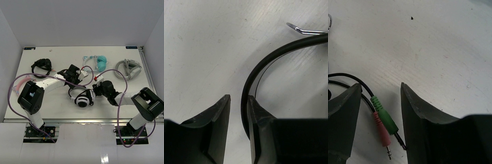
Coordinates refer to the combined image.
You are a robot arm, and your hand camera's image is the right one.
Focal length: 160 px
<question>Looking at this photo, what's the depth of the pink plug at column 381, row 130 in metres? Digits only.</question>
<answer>0.157</answer>
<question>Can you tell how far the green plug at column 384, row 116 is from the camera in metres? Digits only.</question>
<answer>0.155</answer>
